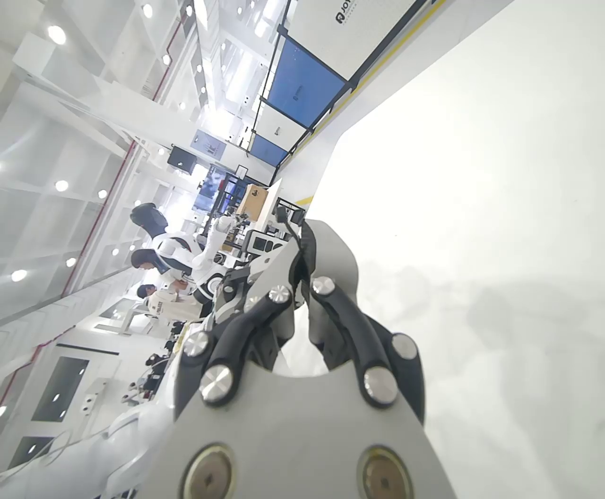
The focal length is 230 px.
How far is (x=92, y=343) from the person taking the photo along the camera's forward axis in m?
4.30

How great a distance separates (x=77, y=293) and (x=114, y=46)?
4994mm

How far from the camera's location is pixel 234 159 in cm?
520.7

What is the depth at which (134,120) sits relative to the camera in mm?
4492

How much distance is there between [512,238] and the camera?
0.17 meters

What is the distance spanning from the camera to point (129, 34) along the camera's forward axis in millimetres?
4353

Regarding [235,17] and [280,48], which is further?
[235,17]

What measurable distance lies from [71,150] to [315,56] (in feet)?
14.33

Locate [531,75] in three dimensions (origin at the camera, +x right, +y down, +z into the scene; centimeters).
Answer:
(21.9, -15.7, 20.6)

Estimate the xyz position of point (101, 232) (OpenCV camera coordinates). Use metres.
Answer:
(-4.244, -0.106, 4.334)

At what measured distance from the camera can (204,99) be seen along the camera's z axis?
17.007 ft

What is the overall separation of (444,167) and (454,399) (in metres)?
0.24

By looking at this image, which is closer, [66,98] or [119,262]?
[66,98]

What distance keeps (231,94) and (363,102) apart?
4.26 m

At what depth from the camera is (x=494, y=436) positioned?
0.14m

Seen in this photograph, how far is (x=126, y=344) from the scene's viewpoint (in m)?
4.51

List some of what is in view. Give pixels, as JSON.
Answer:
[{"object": "zip tie", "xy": [283, 215]}]

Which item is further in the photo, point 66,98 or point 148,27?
point 148,27
